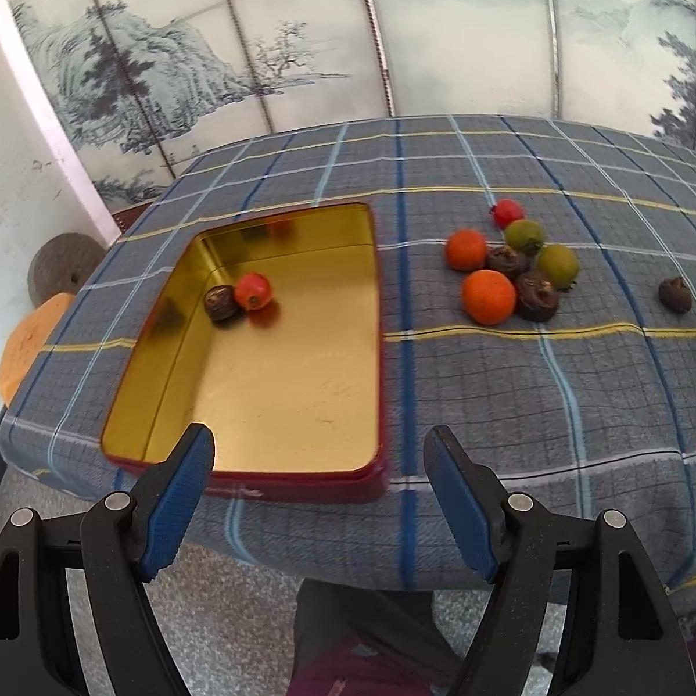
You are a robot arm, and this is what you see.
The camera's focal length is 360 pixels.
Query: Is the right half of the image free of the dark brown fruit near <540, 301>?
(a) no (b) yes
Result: (a) no
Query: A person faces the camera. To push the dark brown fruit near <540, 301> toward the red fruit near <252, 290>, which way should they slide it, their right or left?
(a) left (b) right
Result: (b) right
